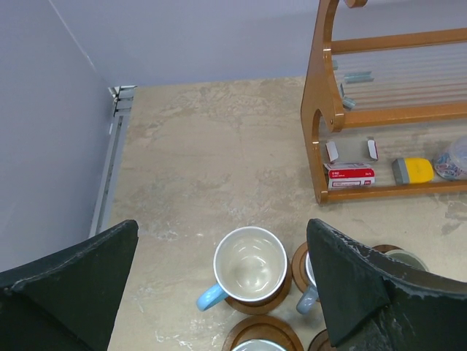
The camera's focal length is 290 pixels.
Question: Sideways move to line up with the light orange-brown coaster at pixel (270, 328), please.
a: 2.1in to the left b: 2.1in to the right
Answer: b

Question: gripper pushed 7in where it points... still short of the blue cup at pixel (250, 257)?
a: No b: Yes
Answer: a

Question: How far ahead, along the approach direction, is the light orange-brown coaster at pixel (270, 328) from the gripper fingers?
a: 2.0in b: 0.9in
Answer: b

